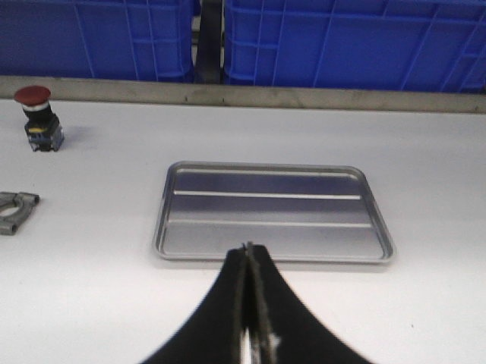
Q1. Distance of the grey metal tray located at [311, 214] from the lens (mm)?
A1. 399 millimeters.

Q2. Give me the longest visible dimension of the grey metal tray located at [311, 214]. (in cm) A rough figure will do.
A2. 23 centimeters.

